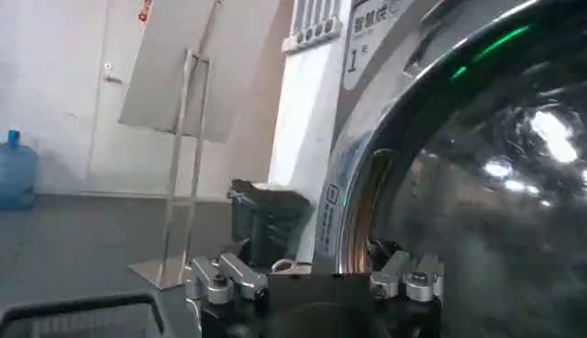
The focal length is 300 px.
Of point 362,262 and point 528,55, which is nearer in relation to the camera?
point 528,55

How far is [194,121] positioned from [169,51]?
0.297 m

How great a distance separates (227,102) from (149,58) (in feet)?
1.287

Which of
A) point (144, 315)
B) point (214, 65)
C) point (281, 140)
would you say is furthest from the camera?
point (281, 140)

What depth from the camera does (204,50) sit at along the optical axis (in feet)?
4.160

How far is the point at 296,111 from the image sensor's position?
1825mm

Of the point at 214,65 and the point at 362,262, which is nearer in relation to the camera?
the point at 362,262

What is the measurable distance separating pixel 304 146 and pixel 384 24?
1.328m

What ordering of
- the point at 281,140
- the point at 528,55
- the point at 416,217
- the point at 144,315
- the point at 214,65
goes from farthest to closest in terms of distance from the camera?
the point at 281,140 → the point at 214,65 → the point at 144,315 → the point at 416,217 → the point at 528,55

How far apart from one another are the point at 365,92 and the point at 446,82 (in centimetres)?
9.9

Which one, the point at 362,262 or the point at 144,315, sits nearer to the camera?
the point at 362,262

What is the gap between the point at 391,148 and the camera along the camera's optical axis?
358mm

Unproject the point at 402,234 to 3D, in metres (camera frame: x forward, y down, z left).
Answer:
(0.373, 0.073, -0.129)

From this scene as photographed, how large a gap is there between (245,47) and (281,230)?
36.59 inches

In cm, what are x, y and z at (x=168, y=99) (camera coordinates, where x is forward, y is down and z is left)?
(122.6, -30.5, 52.2)

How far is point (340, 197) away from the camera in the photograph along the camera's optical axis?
0.375 m

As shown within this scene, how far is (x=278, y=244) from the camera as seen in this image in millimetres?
1648

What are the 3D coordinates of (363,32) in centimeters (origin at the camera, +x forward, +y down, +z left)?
(44.9, -21.1, -9.9)

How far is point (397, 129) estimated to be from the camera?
34.8 centimetres

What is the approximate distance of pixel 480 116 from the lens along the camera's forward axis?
31.0 cm

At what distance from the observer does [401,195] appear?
0.373 m

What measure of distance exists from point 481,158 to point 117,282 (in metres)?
1.348

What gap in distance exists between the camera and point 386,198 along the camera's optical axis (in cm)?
37.7
